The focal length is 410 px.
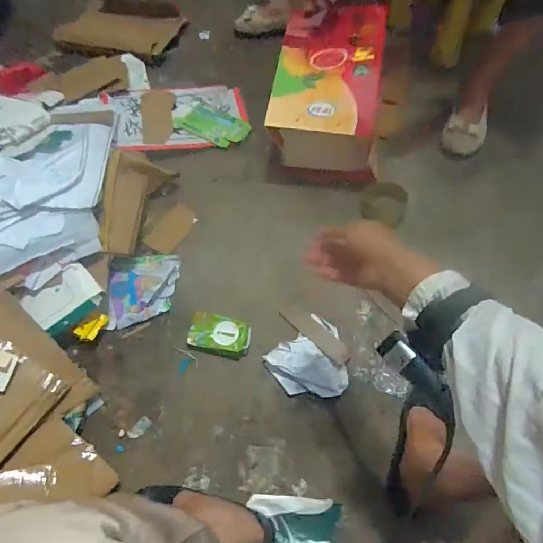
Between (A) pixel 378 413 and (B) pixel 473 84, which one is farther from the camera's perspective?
(B) pixel 473 84

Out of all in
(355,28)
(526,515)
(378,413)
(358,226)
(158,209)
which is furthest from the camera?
(355,28)

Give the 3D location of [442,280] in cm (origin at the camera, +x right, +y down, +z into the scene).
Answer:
(15.6, 0.9, 38.1)

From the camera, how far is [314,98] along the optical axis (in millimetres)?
869

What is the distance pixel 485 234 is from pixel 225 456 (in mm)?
727

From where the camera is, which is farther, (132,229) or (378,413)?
(132,229)

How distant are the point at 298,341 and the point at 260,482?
0.25 meters

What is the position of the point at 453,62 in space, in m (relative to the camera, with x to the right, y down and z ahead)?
(0.415, -0.477, 0.980)

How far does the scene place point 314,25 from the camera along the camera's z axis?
3.427 ft

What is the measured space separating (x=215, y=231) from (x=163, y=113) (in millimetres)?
410

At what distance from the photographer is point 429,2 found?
0.98 meters

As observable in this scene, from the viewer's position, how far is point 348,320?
79.3 cm

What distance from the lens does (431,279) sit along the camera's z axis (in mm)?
386

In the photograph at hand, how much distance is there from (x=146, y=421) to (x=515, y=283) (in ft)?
2.61

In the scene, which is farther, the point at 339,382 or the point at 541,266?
the point at 541,266

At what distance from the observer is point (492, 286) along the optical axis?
0.93 meters

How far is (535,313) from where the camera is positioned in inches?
32.33

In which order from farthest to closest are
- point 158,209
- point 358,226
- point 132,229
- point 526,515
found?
point 158,209
point 132,229
point 358,226
point 526,515

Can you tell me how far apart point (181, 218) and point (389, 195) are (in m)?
0.45

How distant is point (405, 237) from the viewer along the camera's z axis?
1.11 metres

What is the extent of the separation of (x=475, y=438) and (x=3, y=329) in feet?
2.40

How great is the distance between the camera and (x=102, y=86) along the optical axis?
3.457ft

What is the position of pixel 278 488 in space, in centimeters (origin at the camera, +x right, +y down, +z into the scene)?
(1.2, 35.7, 66.4)
